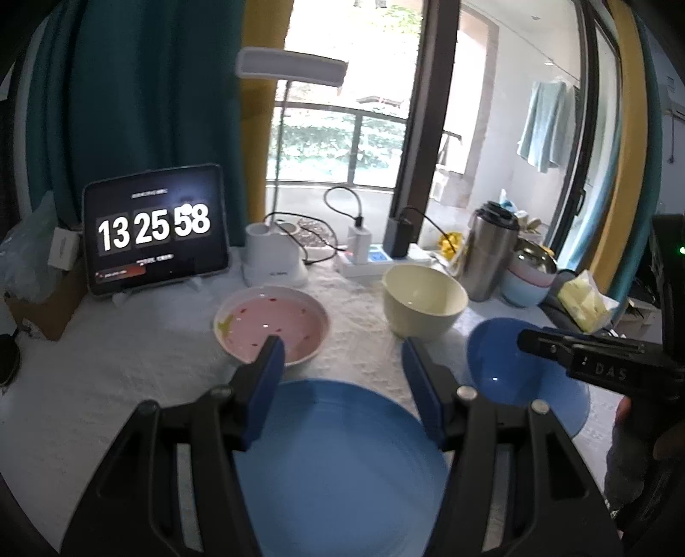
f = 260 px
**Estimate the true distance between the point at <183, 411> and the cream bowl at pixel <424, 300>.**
35.8 centimetres

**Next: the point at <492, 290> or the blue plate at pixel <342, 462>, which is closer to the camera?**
the blue plate at pixel <342, 462>

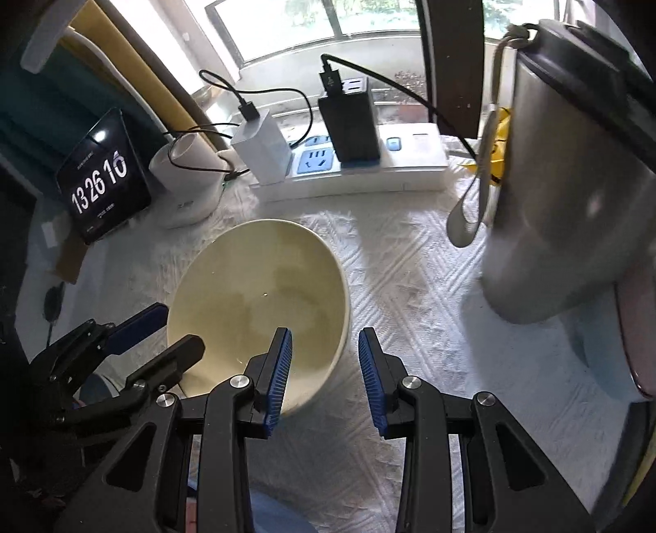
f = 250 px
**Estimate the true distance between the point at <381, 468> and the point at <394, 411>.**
10.0 centimetres

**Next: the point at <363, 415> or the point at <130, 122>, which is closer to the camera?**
the point at <363, 415>

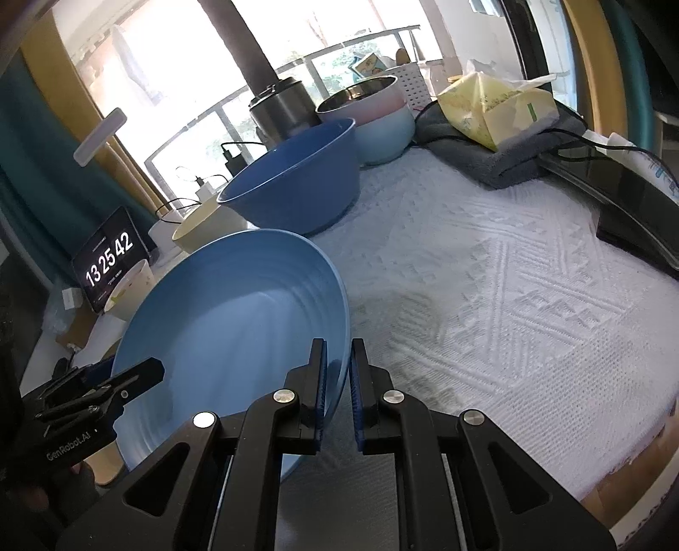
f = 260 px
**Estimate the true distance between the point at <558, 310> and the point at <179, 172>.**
232.3 centimetres

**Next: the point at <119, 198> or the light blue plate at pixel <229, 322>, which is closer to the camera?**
the light blue plate at pixel <229, 322>

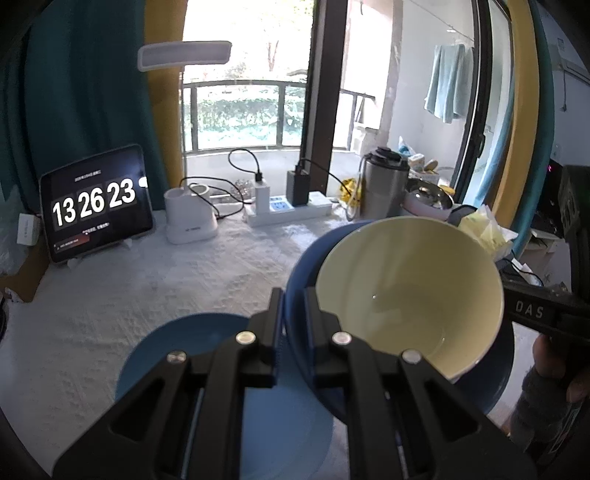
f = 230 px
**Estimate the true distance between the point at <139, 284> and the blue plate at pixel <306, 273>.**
28.1 centimetres

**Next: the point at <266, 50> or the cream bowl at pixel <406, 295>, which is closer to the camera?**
the cream bowl at pixel <406, 295>

